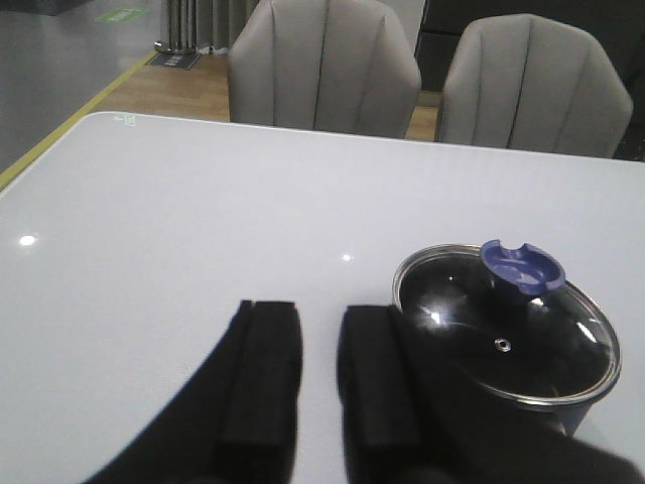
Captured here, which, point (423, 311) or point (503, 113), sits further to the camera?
point (503, 113)

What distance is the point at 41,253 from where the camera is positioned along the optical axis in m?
0.52

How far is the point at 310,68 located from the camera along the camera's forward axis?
4.227ft

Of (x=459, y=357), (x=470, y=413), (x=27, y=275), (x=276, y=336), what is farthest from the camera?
(x=27, y=275)

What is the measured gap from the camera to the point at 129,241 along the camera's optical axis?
1.821 feet

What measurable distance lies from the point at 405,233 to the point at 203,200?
26.6 cm

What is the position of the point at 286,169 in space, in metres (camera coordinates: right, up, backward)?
(-0.056, 0.075, -0.746)

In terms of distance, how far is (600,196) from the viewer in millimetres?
792

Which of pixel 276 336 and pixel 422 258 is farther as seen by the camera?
pixel 422 258

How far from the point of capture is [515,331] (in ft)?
1.18

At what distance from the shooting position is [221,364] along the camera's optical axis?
0.297ft

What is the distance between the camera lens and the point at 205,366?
91mm

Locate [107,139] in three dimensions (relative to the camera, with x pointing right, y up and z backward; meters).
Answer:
(-0.328, 0.121, -0.755)

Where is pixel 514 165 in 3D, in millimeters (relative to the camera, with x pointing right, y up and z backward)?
(329, 92, -854)

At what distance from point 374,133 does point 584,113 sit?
1.731 feet

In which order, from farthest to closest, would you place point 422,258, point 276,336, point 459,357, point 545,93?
point 545,93 > point 422,258 > point 459,357 > point 276,336

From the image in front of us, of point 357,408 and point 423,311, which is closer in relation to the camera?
point 357,408

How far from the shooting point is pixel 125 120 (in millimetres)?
823

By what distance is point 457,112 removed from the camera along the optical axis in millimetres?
1224

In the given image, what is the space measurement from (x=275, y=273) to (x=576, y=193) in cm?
53.0

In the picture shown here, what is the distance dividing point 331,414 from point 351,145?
537 mm

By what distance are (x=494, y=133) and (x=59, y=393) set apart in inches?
47.71

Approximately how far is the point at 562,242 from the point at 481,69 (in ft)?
2.40
